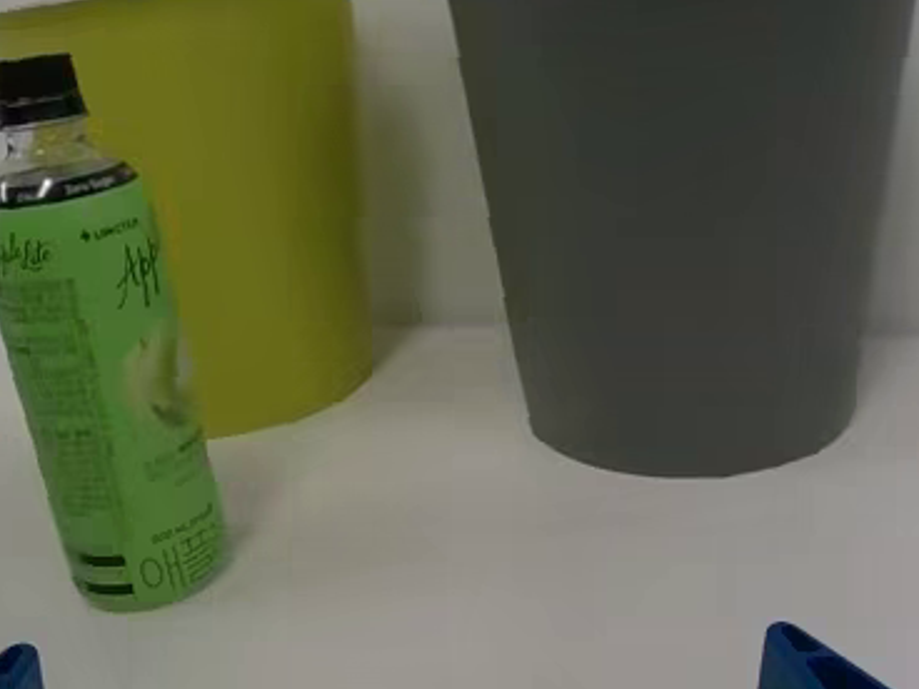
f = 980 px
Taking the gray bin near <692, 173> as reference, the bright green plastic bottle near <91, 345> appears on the left side in the photo.
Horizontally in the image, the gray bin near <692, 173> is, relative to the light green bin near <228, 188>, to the right.
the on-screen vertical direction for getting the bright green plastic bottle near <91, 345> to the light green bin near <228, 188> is up
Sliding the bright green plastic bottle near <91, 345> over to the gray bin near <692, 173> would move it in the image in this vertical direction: up.
